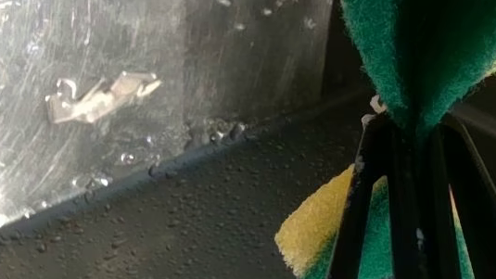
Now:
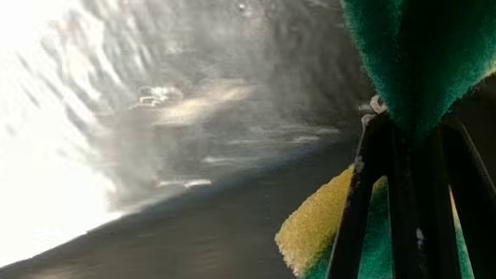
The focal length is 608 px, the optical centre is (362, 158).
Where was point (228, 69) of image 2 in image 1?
[140, 63]
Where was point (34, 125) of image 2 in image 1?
out of view
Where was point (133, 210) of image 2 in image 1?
[30, 212]
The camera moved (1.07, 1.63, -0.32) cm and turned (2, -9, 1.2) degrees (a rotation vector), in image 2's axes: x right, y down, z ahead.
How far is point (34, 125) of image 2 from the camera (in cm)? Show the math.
Match in image 1: out of view, so can't triangulate
Depth by eye ≈ 37.0 cm
